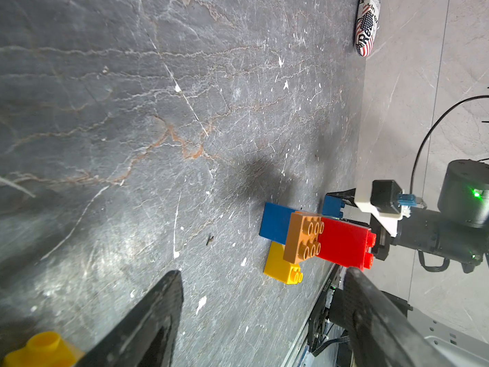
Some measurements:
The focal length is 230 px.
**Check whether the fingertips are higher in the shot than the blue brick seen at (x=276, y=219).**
No.

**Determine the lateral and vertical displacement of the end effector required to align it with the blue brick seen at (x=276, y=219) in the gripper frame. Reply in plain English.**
The alignment correction needed for the blue brick seen at (x=276, y=219) in the tool frame is 0.014 m to the right and 0.066 m down.

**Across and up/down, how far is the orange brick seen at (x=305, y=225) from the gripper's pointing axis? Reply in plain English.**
Move 0.031 m to the right and 0.027 m down.

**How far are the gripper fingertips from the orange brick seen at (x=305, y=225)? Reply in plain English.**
The gap is 0.074 m.

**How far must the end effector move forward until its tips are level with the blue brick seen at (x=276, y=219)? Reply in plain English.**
0.111 m.

